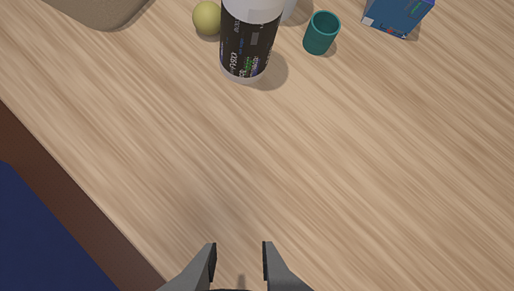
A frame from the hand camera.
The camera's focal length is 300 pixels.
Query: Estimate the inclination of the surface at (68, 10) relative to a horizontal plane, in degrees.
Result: 90
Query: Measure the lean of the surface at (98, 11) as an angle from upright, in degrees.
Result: 0
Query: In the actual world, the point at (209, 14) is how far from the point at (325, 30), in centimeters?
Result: 15.6
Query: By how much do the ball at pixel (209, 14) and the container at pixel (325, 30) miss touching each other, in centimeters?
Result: 10.7
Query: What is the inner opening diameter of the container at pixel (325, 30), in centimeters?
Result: 3.4
